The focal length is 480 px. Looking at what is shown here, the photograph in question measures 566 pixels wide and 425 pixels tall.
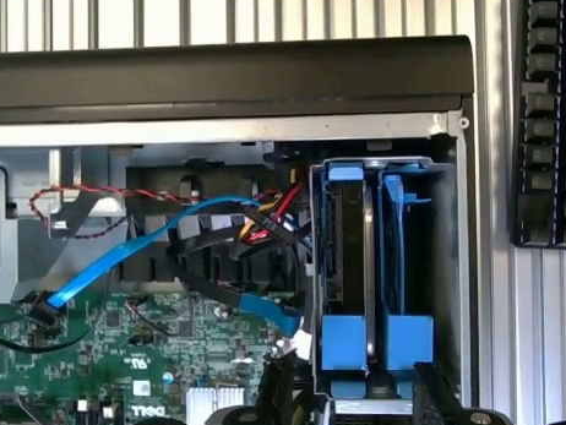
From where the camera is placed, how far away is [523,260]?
0.373 metres

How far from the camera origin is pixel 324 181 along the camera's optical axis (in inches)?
9.44

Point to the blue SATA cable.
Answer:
(131, 250)

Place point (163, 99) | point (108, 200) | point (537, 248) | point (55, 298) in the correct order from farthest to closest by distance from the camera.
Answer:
point (537, 248)
point (108, 200)
point (55, 298)
point (163, 99)

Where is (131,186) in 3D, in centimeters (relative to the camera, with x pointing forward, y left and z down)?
(30.3, 9.3, -1.6)

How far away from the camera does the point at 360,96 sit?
0.216 metres

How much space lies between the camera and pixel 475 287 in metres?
0.217

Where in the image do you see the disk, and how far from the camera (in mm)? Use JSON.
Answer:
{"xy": [347, 262], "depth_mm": 239}

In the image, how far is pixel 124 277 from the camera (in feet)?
1.026

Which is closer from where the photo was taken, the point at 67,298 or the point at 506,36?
the point at 67,298

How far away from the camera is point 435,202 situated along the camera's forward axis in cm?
26.2

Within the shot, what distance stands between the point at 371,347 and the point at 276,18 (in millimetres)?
280

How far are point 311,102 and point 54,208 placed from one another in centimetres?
13.7

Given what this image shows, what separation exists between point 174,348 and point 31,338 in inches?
4.47

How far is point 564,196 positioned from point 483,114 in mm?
88

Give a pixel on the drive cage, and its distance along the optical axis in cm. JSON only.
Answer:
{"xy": [447, 262], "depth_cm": 25.4}

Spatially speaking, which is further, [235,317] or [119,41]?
[119,41]

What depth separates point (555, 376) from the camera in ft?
1.224

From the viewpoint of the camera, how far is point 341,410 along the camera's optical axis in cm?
23.3

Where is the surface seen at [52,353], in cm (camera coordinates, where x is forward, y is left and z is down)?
(40.0, 18.4, 11.3)
